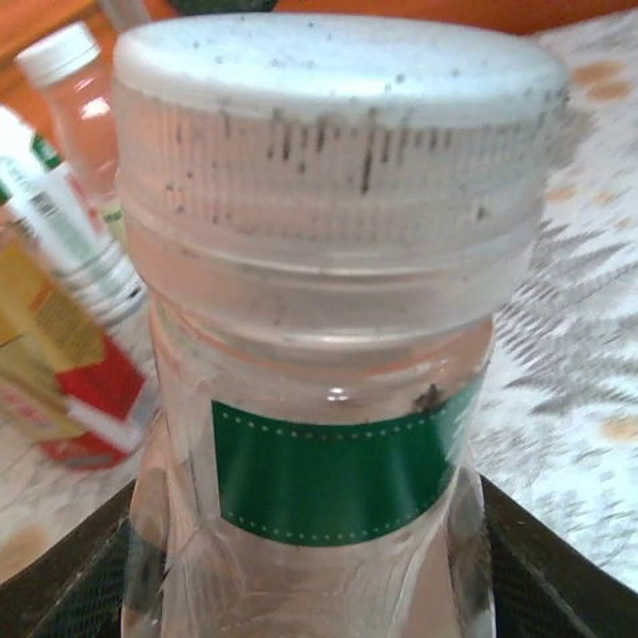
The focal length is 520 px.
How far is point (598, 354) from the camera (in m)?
0.25
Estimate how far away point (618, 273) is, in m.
0.28
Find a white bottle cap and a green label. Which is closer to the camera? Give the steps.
White bottle cap: pixel (61, 53), depth ≈ 26.2 cm
Green label: pixel (47, 153), depth ≈ 37.1 cm
Compare the depths: 26.2 < 37.1
Closer to the camera: white bottle cap
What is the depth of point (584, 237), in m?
0.31
